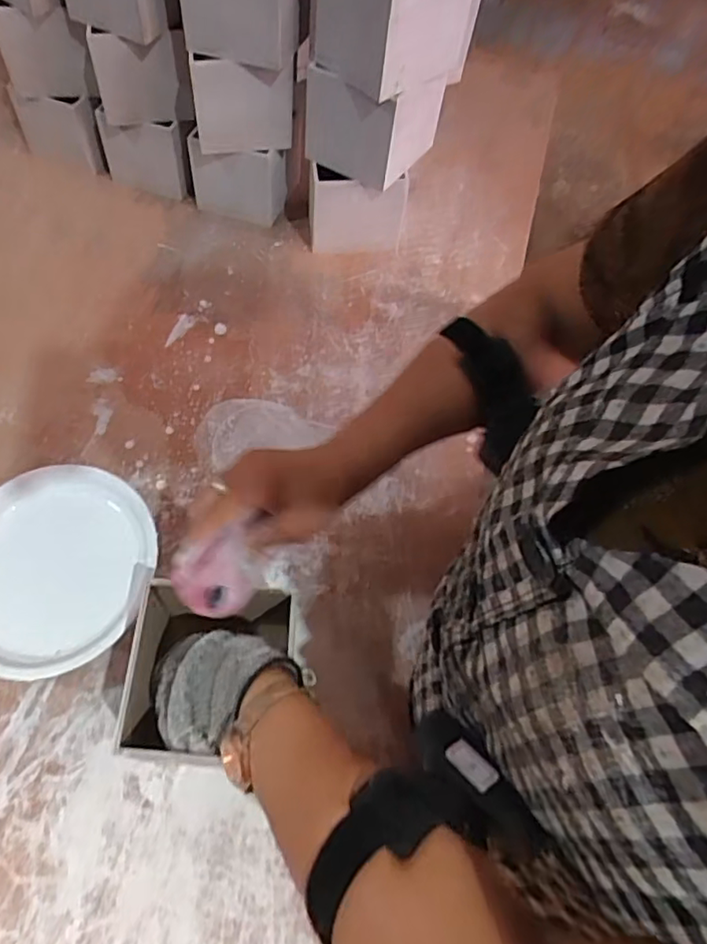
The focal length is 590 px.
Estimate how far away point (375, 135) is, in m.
0.598
